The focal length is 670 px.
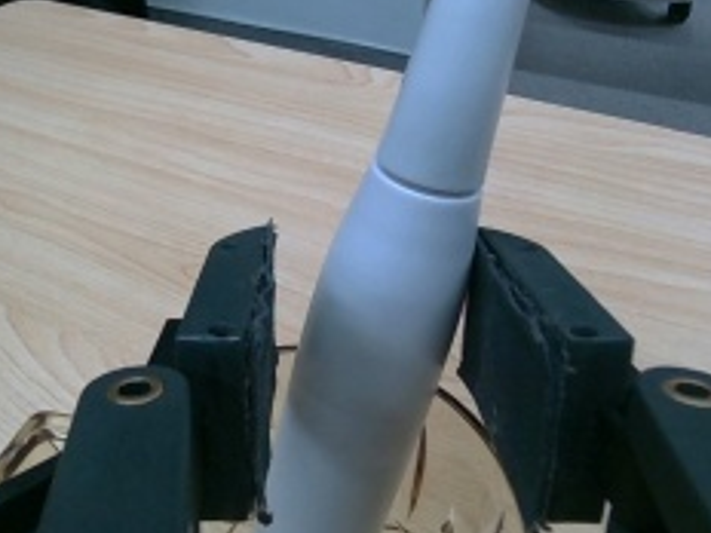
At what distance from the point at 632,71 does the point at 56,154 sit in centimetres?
148.0

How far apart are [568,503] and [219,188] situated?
0.269 m

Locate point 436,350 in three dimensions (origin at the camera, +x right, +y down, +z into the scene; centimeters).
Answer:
(1.1, 1.2, 9.6)

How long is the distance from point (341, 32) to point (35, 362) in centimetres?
135.0

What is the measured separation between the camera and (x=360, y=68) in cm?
39.9

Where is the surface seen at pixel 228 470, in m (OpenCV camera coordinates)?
(-0.015, 0.023, 0.076)

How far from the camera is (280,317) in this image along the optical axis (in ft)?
0.881

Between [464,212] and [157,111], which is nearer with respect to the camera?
[464,212]

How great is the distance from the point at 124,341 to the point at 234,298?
194mm

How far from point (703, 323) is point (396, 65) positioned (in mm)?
1273

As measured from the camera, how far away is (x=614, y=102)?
145.4 centimetres

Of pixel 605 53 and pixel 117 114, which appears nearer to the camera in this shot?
pixel 117 114

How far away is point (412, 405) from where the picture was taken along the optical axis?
97mm

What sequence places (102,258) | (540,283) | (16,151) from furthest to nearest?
(16,151) → (102,258) → (540,283)

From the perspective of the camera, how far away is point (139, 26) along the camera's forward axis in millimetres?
448

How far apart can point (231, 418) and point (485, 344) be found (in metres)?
0.037

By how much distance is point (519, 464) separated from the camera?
8.2cm

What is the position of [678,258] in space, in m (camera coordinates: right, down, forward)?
(0.136, -0.004, 0.288)

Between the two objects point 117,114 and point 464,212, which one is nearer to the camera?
point 464,212

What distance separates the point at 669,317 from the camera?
0.267m

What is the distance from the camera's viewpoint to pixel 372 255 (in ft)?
0.296

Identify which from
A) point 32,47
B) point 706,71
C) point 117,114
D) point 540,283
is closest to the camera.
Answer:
point 540,283

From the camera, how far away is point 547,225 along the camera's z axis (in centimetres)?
30.3
